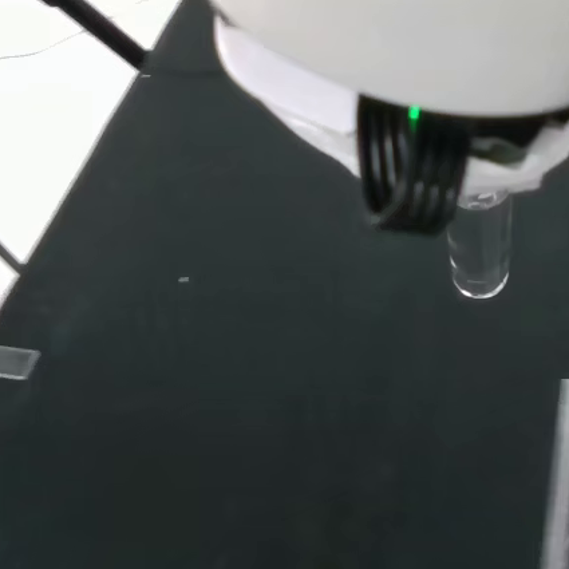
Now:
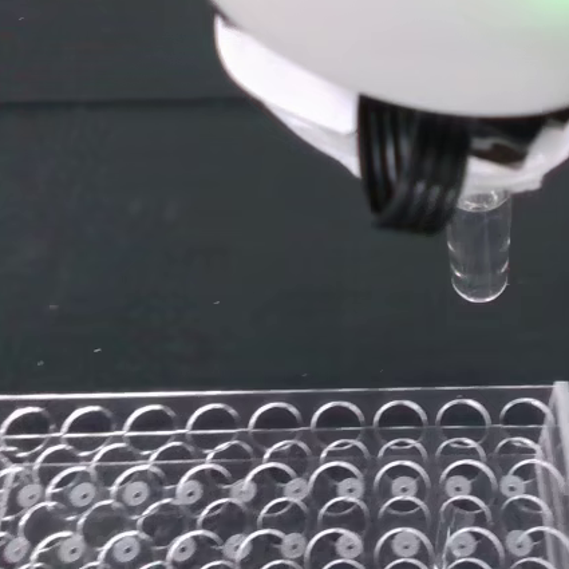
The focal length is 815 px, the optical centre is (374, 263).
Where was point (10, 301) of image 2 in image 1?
[537, 290]
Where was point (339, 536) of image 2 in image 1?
out of view
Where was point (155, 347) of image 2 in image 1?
out of view
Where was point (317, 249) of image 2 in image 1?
out of view
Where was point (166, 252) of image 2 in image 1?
out of view
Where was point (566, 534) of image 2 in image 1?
out of view
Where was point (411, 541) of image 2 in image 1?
out of view
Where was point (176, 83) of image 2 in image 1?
out of view
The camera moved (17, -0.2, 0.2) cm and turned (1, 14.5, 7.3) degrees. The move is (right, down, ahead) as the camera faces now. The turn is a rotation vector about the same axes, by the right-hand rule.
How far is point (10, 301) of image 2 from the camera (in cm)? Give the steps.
Match in image 1: (537, 290)
Lens distortion: small
Without the rotation = (537, 290) rotated by (-1, -14.5, -7.3) degrees = (332, 296)
Disparity in x = 332 − 10 = 322 px
Pixels from centre = 332 − 374 = -42 px
Depth = (focal length × move right − pixels from centre × move ahead) / disparity = (815 × 17 − (-42) × 0.2) / 322 = (13855 − (-8.4)) / 322 = 13863.4 / 322 = 43.1 cm
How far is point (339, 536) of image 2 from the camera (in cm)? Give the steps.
Match in image 1: out of view, so can't triangulate
Depth ≈ 35.3 cm
